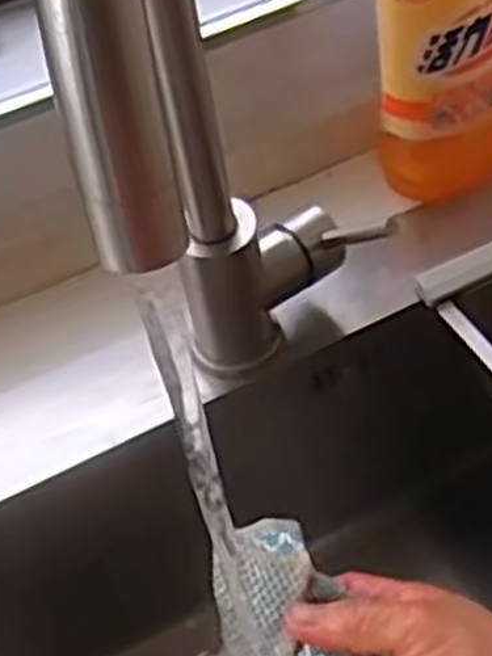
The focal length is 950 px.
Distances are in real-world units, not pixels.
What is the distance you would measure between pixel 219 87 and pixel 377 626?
1.231 ft

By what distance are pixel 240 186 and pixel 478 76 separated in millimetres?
171

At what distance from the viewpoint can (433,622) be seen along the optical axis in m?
0.35

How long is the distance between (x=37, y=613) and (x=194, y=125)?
0.50m

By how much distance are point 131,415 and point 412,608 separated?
0.733 ft

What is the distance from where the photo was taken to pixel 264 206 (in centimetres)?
65.1

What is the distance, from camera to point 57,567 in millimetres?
785

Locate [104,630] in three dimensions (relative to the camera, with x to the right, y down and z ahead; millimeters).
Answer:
(-118, 254, 792)

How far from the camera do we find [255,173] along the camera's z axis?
639 millimetres

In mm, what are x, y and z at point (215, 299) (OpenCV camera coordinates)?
(-16, -15, 510)

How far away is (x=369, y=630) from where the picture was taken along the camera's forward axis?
1.174ft

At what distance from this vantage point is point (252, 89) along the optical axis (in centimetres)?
61.9

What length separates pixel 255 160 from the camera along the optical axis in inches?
25.03

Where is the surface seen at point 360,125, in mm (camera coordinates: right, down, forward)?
(78, -138, 648)

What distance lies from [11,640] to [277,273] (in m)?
0.44

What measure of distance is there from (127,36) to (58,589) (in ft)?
2.15

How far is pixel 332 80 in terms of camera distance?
633 mm

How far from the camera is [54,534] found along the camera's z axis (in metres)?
0.78
